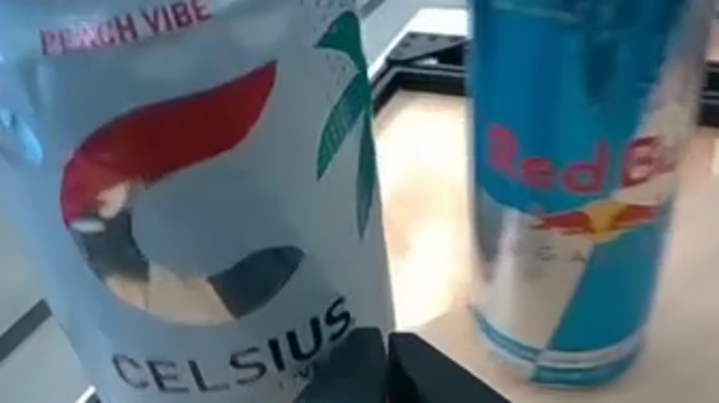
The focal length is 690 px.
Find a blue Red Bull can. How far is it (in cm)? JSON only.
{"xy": [581, 116], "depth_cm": 14.6}
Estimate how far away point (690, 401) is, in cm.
19.7
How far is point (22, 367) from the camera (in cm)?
160.0
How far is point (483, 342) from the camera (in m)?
0.220
